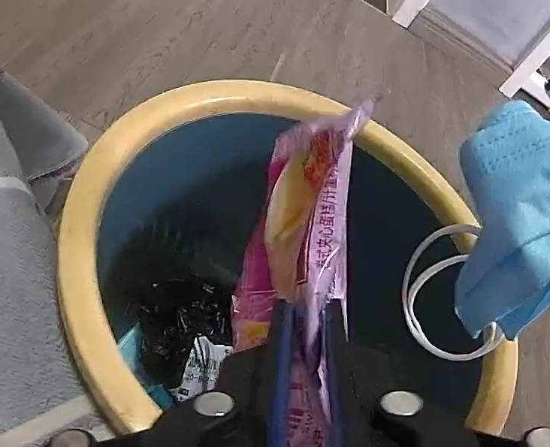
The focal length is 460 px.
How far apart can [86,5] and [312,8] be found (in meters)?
0.555

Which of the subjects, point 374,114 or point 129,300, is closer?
point 129,300

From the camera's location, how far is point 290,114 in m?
0.298

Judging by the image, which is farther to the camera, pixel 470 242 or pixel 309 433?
pixel 470 242

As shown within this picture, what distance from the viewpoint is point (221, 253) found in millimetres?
401

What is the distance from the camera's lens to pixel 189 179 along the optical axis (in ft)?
1.016

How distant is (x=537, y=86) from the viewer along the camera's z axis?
4.513 ft

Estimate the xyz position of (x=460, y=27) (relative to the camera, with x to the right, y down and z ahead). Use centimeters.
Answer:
(53.8, -57.6, 119.5)

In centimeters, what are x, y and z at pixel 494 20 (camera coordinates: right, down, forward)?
(63.7, -59.4, 115.2)

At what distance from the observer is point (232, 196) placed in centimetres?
34.8

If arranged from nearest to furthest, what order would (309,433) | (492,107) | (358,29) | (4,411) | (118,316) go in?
1. (309,433)
2. (4,411)
3. (118,316)
4. (358,29)
5. (492,107)

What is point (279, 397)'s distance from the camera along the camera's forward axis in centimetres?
8.4

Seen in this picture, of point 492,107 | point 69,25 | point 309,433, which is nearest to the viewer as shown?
point 309,433

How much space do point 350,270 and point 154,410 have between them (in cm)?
24.6

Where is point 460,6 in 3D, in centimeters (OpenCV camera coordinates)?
(52.8, -62.6, 115.1)

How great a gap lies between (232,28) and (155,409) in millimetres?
799

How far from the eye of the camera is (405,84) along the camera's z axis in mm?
993

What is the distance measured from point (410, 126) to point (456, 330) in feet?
2.229

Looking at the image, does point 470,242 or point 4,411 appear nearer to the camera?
point 4,411

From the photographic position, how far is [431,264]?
1.018 feet

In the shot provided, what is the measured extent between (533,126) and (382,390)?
95 millimetres

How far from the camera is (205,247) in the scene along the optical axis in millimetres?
390

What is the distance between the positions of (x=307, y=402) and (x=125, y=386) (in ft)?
0.240
